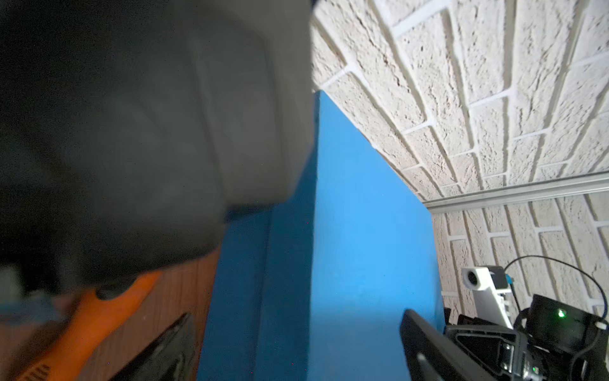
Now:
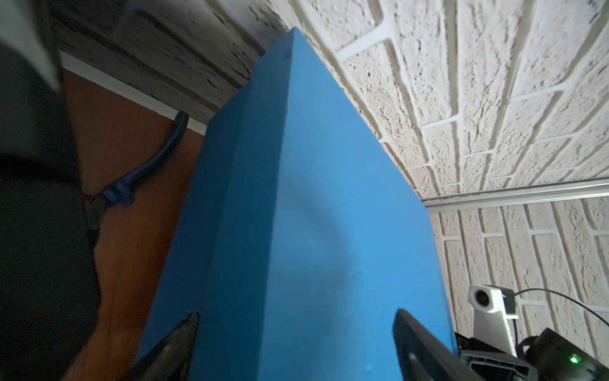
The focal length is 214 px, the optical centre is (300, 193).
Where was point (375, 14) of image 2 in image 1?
out of view
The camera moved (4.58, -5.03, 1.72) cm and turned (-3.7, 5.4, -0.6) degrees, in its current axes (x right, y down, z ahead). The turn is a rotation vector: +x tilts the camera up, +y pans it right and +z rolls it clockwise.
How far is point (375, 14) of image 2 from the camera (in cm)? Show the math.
Same point in image 1: out of view, so can't triangulate
Depth by eye ≈ 15.5 cm
